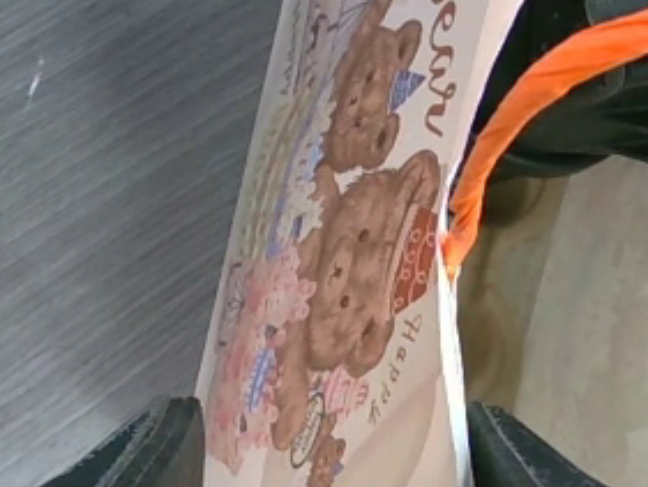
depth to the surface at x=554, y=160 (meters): 0.26
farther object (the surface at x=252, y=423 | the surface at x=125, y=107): surface at x=125, y=107
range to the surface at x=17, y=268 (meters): 0.35
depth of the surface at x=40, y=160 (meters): 0.35
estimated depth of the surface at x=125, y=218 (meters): 0.36
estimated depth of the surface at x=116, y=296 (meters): 0.36
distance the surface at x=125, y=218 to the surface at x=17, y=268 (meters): 0.04
